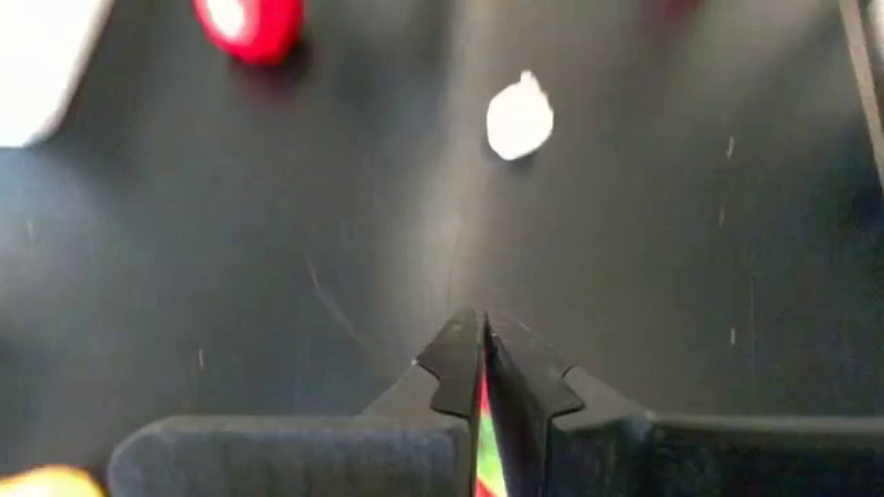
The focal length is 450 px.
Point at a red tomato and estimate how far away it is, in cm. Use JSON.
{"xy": [253, 26], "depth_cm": 28.0}
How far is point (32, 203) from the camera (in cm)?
26.9
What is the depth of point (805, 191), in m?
0.323
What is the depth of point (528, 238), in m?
0.293
